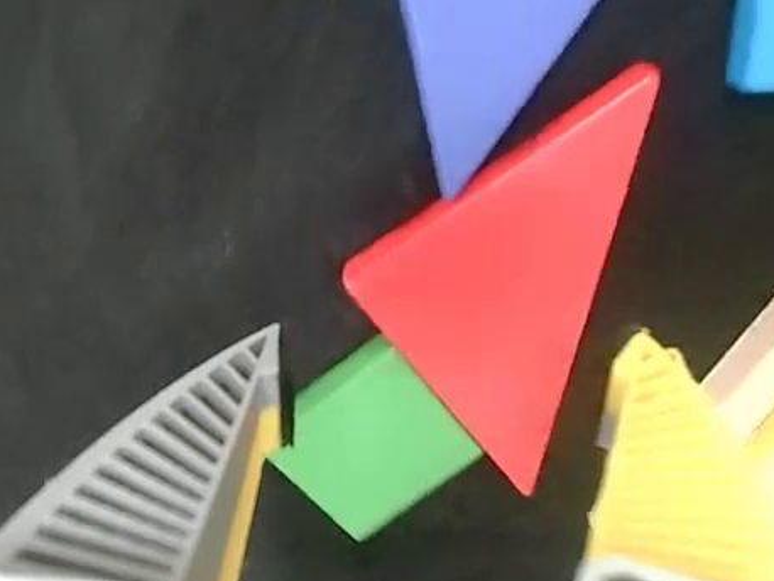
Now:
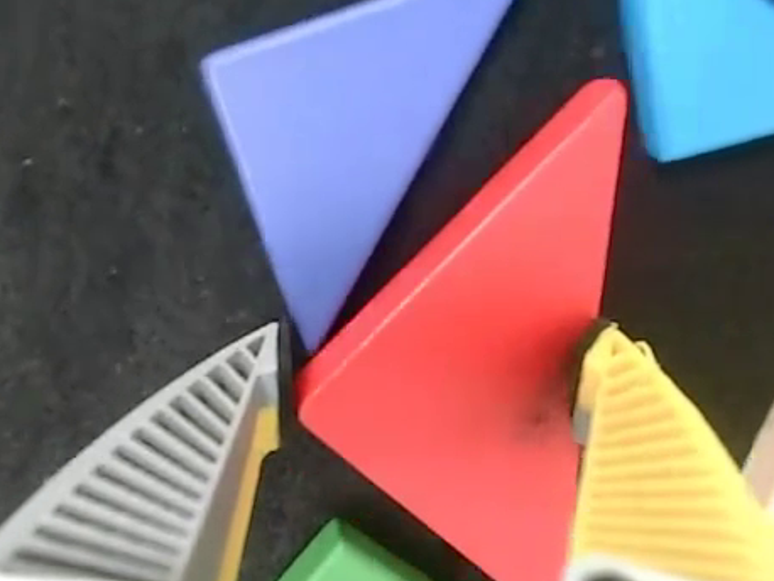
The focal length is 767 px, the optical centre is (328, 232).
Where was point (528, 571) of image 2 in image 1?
[529, 407]
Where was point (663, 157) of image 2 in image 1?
[742, 90]
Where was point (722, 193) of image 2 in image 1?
[773, 132]
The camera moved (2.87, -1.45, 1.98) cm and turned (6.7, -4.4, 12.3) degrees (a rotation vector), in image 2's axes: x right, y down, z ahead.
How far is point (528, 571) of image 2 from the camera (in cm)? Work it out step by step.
In image 1: (529, 407)
Lens distortion: small
Without the rotation = (529, 407) rotated by (-6.7, 4.4, -12.3) degrees = (645, 453)
Shift in y = 453 − 571 = -118 px
Pixels from centre = 453 − 232 = 221 px
Depth = (focal length × move down − pixels from centre × move ahead) / shift = (767 × (-1.45) − 221 × 1.98) / (-118) = (-1112.15 − 437.58) / (-118) = -1549.73 / (-118) = 13.1 cm
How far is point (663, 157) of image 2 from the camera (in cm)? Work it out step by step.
In image 1: (742, 90)
Lens distortion: small
Without the rotation = (742, 90) rotated by (-6.7, 4.4, -12.3) degrees = (779, 84)
Shift in x = 779 − 663 = 116 px
Pixels from centre = 779 − 328 = 451 px
Depth = (focal length × move right − pixels from centre × move ahead) / shift = (767 × 2.87 − 451 × 1.98) / 116 = (2201.29 − 892.98) / 116 = 1308.31 / 116 = 11.3 cm
